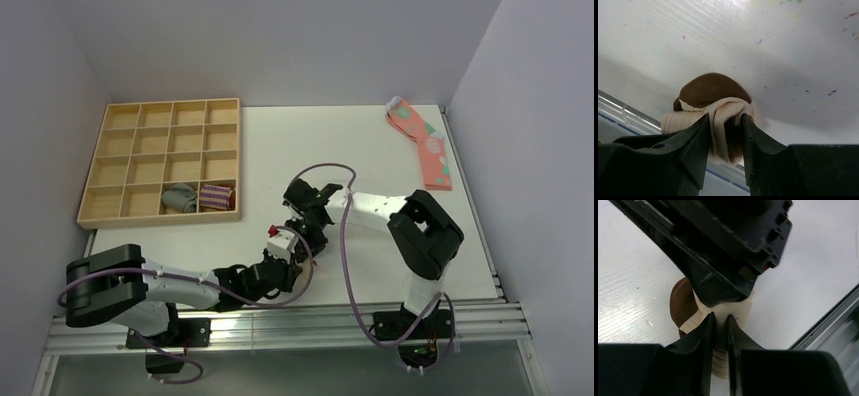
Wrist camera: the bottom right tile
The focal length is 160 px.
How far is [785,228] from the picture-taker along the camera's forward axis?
101 mm

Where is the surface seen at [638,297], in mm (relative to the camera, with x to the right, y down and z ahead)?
(-91, -1, 162)

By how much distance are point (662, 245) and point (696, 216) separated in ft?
0.129

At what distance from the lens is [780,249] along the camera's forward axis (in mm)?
89

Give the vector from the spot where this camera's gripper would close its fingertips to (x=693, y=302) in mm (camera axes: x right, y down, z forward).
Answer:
(-28, -14, 10)

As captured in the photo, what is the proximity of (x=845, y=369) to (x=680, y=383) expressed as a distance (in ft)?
0.858

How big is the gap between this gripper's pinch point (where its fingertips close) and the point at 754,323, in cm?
6.3

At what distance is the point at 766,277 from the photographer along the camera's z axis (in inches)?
8.33

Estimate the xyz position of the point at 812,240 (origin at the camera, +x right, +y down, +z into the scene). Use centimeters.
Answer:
(13.2, -9.2, 24.7)

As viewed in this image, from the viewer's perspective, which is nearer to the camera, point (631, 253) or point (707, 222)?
point (707, 222)

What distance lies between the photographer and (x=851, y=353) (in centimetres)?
23.4

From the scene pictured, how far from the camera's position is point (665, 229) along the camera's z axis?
7.6 cm

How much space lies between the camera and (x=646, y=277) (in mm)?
168

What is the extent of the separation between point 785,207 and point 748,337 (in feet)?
0.291

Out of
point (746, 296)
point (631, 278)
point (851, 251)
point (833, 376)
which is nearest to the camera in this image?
point (833, 376)

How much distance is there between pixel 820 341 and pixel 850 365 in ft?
0.197

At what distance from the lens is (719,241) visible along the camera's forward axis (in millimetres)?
72

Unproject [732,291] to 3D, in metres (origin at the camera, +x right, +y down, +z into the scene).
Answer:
(0.003, -0.005, 0.108)

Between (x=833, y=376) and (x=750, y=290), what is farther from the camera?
(x=750, y=290)

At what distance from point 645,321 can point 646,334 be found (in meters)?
0.013

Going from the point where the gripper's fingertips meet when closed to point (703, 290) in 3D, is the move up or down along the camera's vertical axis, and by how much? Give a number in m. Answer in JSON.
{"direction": "up", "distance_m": 0.025}

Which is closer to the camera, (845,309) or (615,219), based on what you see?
(615,219)

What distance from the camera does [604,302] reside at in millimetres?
153

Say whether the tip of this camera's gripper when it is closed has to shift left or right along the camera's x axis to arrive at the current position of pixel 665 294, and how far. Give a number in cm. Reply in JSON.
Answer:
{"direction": "left", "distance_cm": 6.1}

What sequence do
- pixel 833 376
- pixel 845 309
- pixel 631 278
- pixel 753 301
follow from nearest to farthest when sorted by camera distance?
pixel 833 376
pixel 631 278
pixel 753 301
pixel 845 309

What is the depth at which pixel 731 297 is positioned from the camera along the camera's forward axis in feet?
0.353

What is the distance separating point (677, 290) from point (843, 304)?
0.250m
